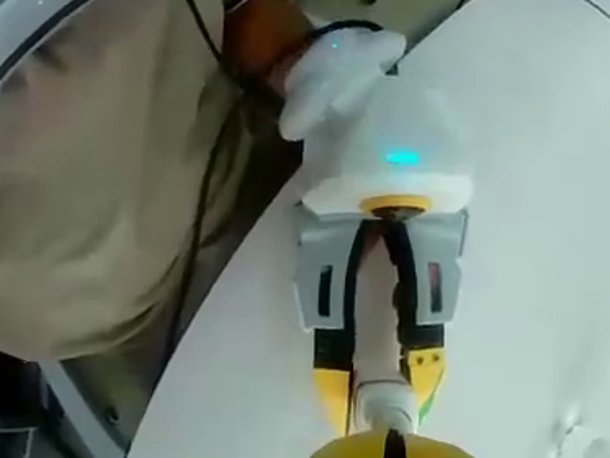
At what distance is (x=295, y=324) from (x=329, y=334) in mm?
63

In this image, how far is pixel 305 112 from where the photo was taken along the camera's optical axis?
0.119 metres

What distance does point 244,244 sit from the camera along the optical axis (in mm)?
249

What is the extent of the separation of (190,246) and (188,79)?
0.458ft

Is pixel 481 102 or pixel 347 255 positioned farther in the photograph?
pixel 481 102

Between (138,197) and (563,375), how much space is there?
36.2 cm

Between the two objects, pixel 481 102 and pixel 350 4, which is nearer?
pixel 481 102

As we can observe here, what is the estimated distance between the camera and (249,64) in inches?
12.08

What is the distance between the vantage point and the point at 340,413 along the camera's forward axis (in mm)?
170

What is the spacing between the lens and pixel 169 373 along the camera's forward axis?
0.767 ft

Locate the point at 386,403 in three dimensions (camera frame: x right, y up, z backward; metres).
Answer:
(0.032, -0.074, -0.131)

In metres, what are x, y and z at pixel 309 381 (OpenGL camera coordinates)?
(-0.001, -0.104, -0.224)

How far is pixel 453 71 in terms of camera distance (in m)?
0.269

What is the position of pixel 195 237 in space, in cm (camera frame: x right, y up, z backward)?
(-9.6, -0.6, -29.2)

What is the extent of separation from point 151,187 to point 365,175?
0.199 meters

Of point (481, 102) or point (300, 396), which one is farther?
point (481, 102)

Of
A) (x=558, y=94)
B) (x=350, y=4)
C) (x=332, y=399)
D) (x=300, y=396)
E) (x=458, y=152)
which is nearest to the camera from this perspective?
(x=458, y=152)

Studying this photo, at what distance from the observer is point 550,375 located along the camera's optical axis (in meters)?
0.203

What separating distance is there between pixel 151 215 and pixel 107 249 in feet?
0.147

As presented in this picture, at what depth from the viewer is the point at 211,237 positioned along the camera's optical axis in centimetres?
29.6

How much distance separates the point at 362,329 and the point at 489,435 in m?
0.131

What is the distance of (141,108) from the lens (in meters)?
0.223

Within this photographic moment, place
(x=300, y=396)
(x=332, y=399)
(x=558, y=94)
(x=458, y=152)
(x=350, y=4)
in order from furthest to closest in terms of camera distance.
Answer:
1. (x=350, y=4)
2. (x=558, y=94)
3. (x=300, y=396)
4. (x=332, y=399)
5. (x=458, y=152)
